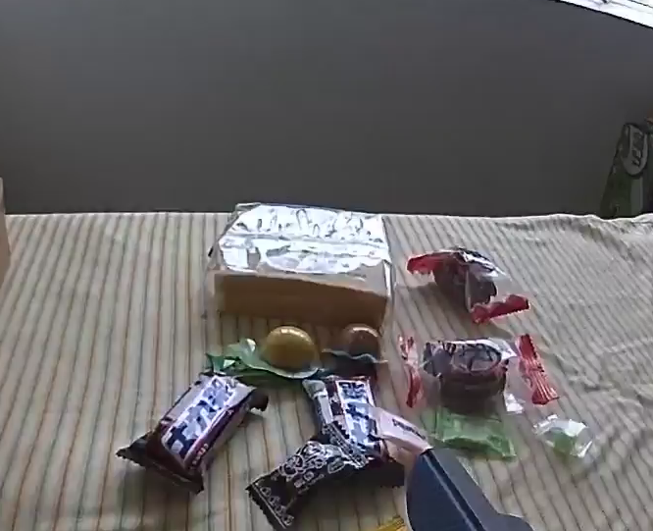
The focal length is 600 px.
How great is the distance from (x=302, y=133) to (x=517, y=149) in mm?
375

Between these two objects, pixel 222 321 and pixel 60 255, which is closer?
pixel 222 321

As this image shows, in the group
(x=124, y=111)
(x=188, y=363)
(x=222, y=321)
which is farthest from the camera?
(x=124, y=111)

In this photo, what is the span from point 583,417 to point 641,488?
5.8 centimetres

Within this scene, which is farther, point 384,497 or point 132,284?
point 132,284

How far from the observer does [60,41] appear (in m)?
0.729

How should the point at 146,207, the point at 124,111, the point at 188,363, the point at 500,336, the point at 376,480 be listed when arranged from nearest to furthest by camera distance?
the point at 376,480 < the point at 188,363 < the point at 500,336 < the point at 124,111 < the point at 146,207

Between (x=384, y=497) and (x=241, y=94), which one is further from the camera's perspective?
(x=241, y=94)

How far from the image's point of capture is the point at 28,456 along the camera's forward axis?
9.46 inches

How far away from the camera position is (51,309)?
34.0 centimetres

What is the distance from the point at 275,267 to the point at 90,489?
168mm

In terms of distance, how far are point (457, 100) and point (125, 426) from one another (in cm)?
78.5

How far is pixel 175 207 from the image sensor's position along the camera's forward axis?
2.939 feet

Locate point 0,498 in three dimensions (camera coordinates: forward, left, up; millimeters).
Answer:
(217, 136, -101)

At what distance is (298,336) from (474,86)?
0.708 meters

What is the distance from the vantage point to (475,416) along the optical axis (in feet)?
1.010

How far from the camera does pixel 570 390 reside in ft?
1.132

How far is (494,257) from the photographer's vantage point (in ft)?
1.537

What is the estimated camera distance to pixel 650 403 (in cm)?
33.6

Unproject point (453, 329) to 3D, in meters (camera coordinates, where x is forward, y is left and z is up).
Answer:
(0.383, -0.083, -0.040)

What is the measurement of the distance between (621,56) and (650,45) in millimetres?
76

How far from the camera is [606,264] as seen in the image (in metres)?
0.489

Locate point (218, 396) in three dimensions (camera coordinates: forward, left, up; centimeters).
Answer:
(27.6, 5.0, -6.1)
